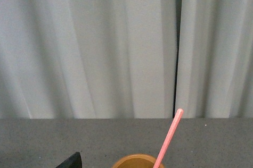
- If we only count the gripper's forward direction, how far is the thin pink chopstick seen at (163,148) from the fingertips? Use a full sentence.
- The gripper's remaining advance to be level with the thin pink chopstick seen at (163,148) is 0.16m.
